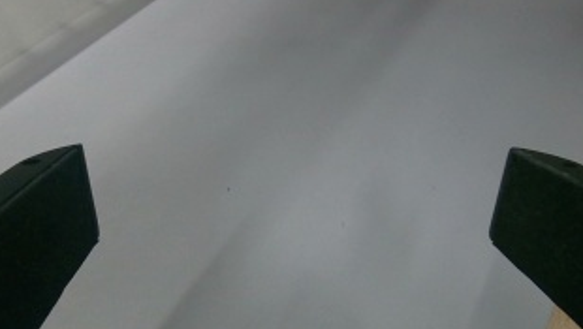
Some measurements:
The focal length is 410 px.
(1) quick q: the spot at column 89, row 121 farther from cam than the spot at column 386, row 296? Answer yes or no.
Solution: yes
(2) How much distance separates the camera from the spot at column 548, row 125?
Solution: 7.0 inches
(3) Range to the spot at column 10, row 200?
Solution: 2.6 inches
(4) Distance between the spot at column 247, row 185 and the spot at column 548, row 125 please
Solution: 5.1 inches
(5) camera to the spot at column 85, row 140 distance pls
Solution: 6.5 inches
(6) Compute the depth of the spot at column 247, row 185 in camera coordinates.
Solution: 6.1 inches
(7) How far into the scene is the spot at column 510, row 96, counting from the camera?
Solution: 7.4 inches
